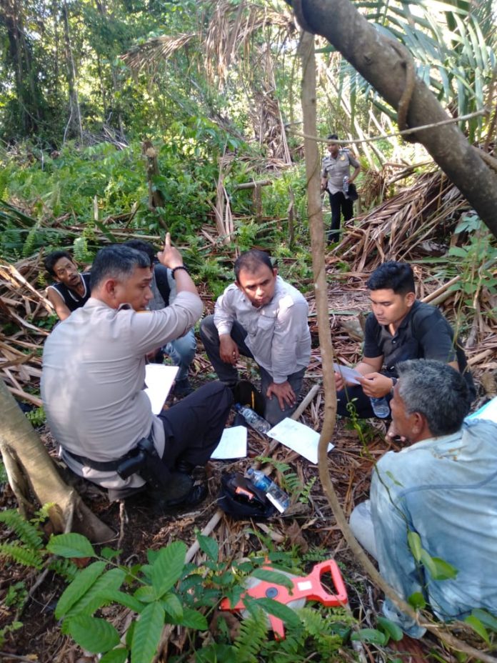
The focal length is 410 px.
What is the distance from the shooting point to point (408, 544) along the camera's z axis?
171 cm

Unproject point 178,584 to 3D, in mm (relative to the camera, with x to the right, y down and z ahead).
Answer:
(-296, 1073, 1763)

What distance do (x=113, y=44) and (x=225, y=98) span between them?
12.0 ft

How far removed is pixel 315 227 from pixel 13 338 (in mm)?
3930

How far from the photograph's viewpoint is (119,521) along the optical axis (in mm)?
2494

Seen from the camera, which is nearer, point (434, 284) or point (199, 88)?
point (434, 284)

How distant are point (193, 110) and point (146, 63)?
3.82 m

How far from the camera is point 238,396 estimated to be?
3646 millimetres

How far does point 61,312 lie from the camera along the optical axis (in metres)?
3.70

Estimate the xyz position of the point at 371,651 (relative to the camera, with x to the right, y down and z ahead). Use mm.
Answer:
(530, 1374, 1783)

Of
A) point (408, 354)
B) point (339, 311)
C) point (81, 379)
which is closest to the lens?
point (81, 379)

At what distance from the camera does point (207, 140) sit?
757 cm

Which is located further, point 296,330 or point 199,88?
point 199,88

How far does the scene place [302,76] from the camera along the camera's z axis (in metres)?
0.81

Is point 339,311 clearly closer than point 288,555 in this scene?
No

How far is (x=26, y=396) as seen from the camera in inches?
116

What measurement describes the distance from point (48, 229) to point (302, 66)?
16.9 feet

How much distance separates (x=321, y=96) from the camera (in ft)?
21.9

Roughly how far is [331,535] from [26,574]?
1.64m

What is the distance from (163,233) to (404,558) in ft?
16.6

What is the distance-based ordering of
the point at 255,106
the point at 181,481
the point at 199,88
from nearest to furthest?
the point at 181,481 < the point at 199,88 < the point at 255,106

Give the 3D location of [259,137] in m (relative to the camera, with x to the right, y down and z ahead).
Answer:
(0.39, -6.76, 14.45)

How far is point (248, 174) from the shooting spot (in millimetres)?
7980
